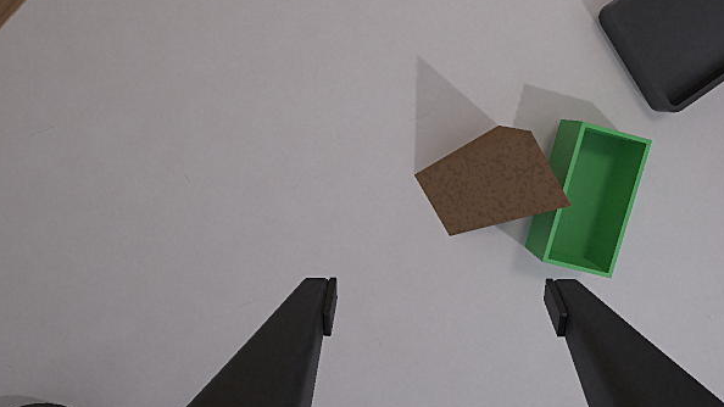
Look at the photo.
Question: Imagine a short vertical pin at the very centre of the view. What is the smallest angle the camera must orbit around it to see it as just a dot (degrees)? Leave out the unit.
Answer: 10

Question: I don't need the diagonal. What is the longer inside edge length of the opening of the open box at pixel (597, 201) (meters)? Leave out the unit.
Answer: 0.085

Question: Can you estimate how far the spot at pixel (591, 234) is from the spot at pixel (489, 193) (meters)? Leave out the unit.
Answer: 0.094

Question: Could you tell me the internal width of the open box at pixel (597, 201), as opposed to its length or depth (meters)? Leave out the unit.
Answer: 0.041

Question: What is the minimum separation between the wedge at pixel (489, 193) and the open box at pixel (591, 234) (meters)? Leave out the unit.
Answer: 0.006

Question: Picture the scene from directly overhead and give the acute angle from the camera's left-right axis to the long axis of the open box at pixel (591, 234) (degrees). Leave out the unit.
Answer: 76

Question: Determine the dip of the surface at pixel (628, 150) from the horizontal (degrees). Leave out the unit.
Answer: 90

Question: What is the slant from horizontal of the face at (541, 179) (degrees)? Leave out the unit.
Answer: 48

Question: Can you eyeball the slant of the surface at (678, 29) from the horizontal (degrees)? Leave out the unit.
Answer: 0

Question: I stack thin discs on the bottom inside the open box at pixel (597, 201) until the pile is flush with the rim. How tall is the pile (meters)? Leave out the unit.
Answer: 0.036

